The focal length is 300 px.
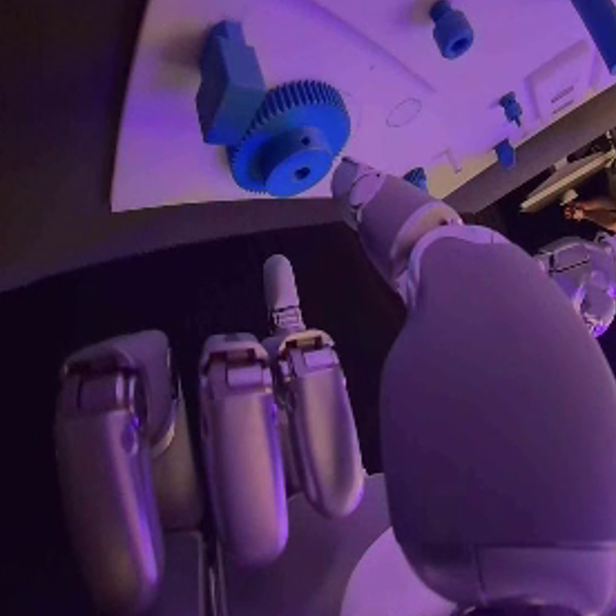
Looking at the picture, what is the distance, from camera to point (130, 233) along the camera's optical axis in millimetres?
173

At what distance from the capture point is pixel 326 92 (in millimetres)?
120

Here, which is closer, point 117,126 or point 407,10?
point 407,10

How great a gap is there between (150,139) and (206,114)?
4.1 cm

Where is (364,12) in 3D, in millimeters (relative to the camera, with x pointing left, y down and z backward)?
(-15, -77, -78)

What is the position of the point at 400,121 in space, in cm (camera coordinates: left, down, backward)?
(-5.5, -9.5, -16.9)

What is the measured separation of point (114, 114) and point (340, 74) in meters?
0.095

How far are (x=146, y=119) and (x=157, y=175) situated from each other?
0.033m

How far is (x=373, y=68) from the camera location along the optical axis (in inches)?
4.70

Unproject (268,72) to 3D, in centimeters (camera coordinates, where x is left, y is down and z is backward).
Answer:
(1.8, -7.3, -10.5)

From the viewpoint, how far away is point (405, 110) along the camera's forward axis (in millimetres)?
160

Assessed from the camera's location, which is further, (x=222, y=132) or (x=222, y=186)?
(x=222, y=186)

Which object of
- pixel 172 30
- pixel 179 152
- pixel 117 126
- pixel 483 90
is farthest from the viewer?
pixel 483 90

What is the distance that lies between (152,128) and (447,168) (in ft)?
0.905

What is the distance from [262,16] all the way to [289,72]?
2.7 centimetres

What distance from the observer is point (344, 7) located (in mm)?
75

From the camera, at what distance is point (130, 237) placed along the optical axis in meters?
0.178

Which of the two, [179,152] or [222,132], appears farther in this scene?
[179,152]

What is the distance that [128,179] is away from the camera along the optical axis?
12.3 cm

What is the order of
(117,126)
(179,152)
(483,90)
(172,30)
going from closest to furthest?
(172,30)
(117,126)
(179,152)
(483,90)

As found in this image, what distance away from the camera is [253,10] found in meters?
0.079

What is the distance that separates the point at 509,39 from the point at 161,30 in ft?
0.513

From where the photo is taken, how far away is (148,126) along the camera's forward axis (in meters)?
0.103
